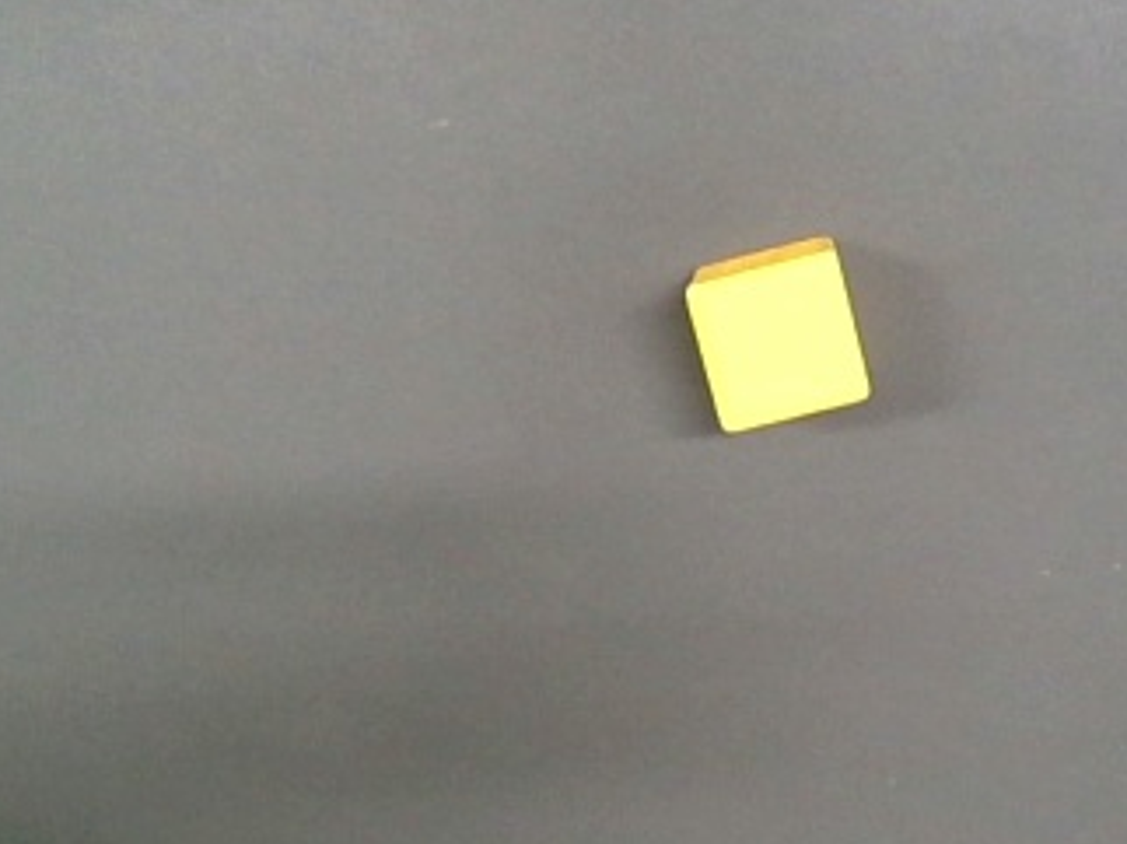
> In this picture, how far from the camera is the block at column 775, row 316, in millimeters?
433 mm
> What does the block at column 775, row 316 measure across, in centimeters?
4.9 cm
